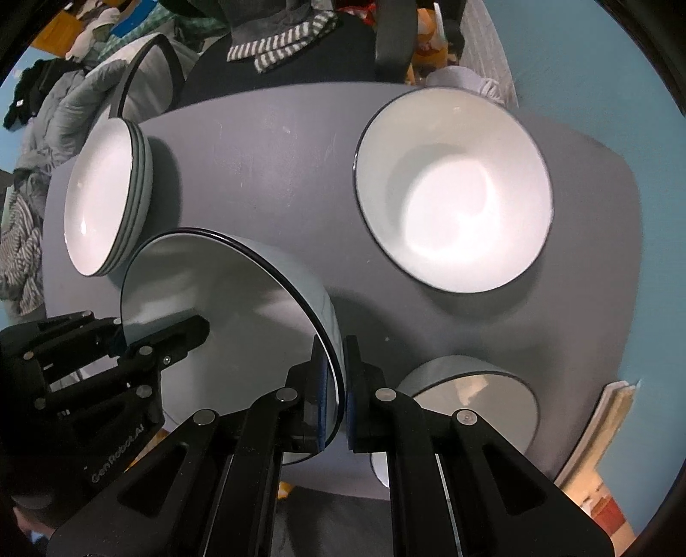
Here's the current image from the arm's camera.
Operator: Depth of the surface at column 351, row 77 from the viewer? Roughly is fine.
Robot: ~37 cm.
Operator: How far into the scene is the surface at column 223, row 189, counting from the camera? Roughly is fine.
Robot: ~20 cm.
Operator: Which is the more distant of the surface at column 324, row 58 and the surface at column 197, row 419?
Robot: The surface at column 324, row 58.
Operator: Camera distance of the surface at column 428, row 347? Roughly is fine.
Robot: ~18 cm.
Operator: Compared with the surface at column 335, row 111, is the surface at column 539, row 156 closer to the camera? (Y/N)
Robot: Y.
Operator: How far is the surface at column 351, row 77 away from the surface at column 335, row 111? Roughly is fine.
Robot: ~30 cm.
